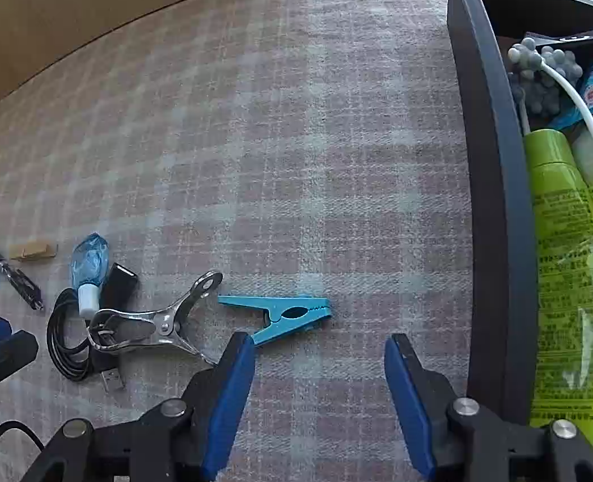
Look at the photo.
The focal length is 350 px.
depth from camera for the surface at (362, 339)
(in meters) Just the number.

0.151

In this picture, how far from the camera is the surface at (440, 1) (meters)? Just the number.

0.205

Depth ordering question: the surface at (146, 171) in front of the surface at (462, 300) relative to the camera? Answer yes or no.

no

